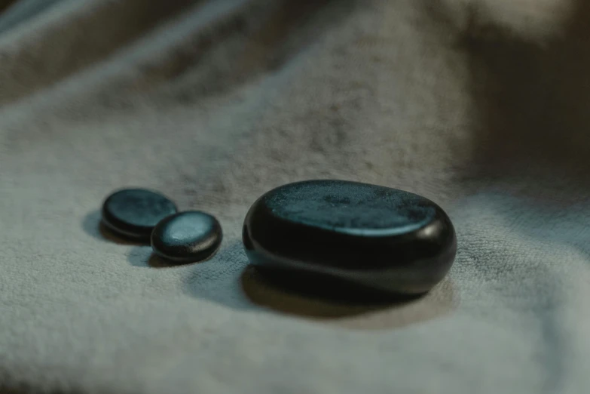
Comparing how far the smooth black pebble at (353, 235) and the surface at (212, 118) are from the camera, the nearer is the smooth black pebble at (353, 235).
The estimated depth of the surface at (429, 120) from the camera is 399 mm.
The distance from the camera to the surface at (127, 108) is 442 mm.
